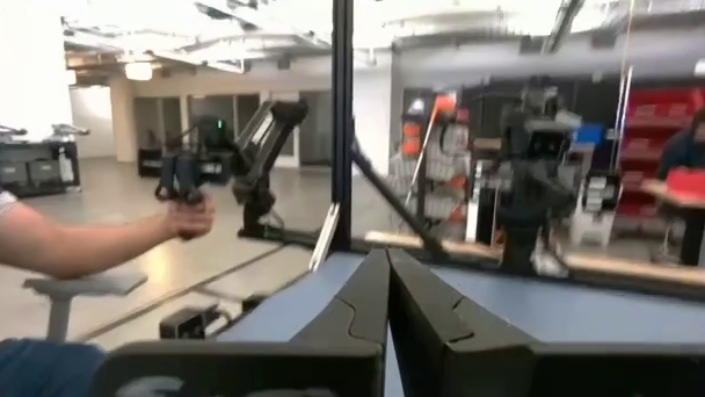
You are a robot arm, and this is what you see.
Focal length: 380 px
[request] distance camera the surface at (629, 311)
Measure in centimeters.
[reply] 56.7 cm
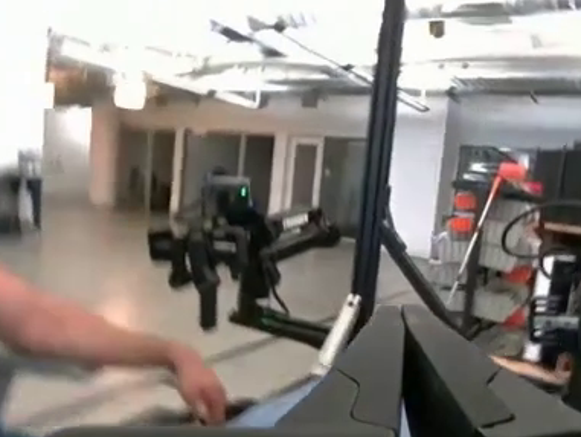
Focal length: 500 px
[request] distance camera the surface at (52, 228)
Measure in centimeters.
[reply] 473.3 cm
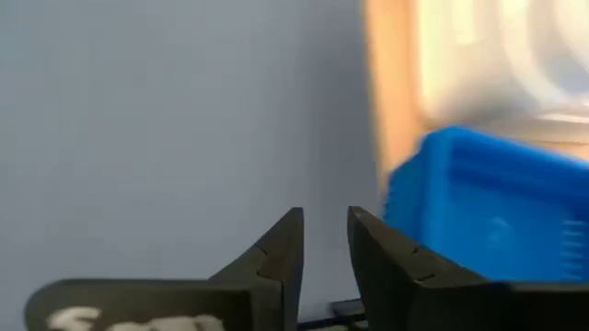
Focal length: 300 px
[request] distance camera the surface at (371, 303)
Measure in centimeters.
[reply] 8.2 cm
